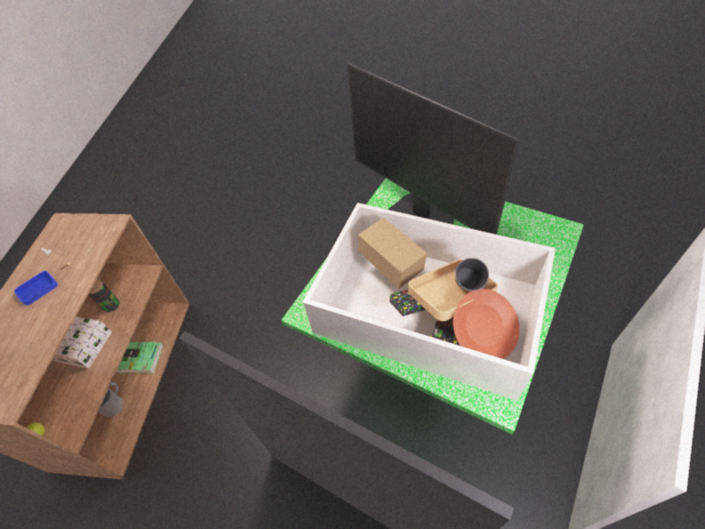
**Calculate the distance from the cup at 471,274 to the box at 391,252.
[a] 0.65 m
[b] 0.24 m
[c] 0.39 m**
b

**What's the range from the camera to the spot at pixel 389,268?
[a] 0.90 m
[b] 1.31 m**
b

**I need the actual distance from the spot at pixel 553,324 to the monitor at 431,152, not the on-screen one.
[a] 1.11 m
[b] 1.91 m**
a

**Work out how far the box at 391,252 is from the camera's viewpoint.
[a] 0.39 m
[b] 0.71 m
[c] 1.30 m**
c

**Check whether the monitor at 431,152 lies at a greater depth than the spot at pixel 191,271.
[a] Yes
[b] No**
b

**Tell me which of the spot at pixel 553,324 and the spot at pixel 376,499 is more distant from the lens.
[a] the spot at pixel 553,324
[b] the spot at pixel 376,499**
a

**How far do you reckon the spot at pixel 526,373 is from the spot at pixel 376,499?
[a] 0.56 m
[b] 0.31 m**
a

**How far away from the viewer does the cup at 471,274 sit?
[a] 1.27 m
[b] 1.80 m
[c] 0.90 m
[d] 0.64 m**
a

